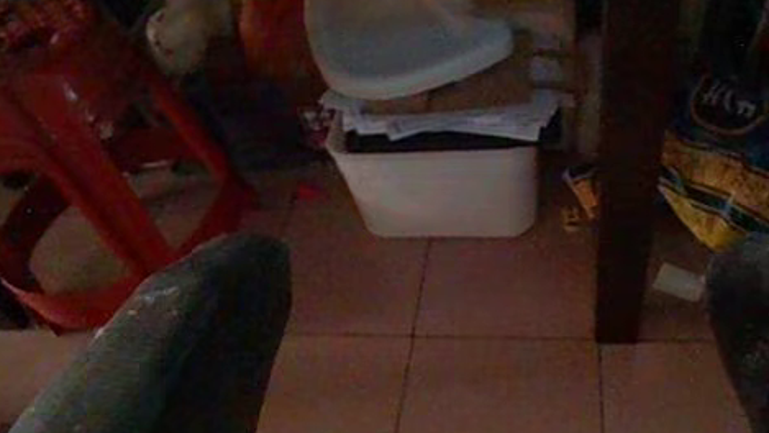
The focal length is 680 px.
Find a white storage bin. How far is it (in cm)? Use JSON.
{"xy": [412, 194], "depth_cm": 102.0}
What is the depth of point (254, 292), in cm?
8.5
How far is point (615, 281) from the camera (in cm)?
84.5
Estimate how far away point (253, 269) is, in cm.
8.5
